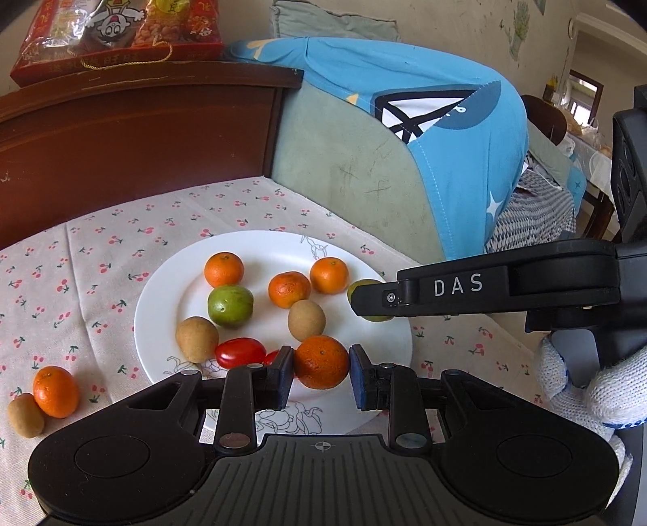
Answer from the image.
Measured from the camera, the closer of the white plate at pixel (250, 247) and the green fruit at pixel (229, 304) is the green fruit.
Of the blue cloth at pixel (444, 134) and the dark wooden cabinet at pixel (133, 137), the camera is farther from the dark wooden cabinet.
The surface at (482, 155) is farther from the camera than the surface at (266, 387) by 11.6 cm.
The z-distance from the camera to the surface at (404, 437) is 6.2 cm.
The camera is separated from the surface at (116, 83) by 20.7 cm.
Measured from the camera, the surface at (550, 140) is 122.3 cm away.
